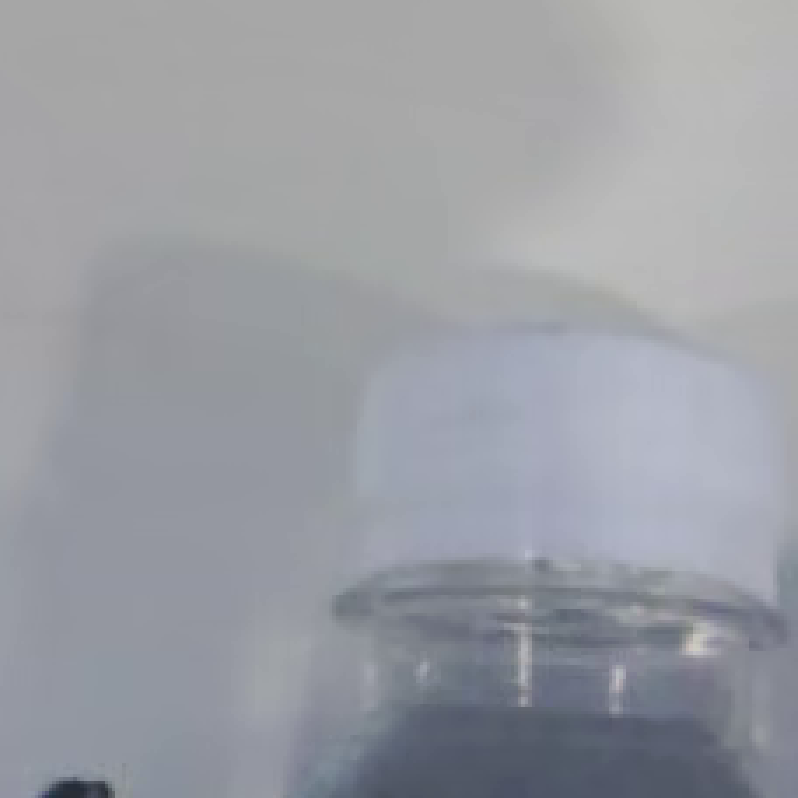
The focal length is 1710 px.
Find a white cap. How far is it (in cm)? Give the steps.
Location: (512, 442)
Opposite edges: (563, 563), (582, 329)
Size in the image = sqrt((582 - 563)**2 + (563 - 329)**2) = 235 px
Physical size ~ 1.6 cm
Depth = focal length * physical size / size in the image = 1710 * 1.6 / 235 = 11.6 cm
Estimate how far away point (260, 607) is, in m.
0.15
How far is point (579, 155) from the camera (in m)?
0.16
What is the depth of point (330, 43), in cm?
15.8
